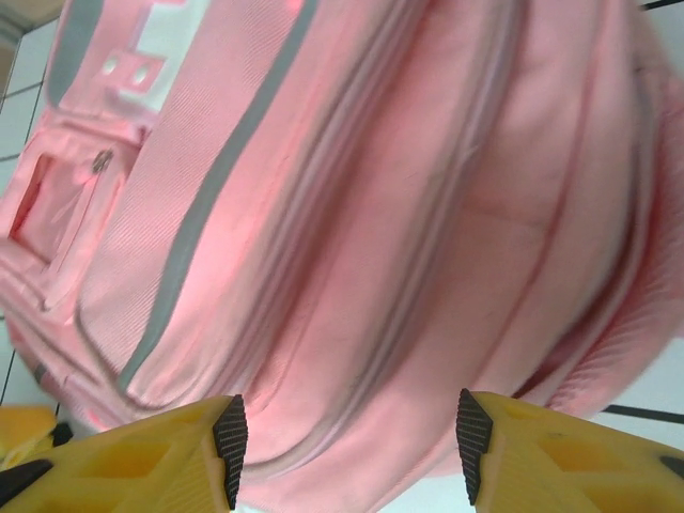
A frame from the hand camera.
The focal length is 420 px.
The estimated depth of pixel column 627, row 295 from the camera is 14 cm.
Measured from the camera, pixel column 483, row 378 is 14 cm away.
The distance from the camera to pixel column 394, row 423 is 14 cm.
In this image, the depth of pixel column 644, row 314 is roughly 14 cm.
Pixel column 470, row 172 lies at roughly 14 cm from the camera.
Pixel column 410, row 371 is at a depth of 14 cm.
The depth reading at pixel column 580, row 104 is 14 cm.
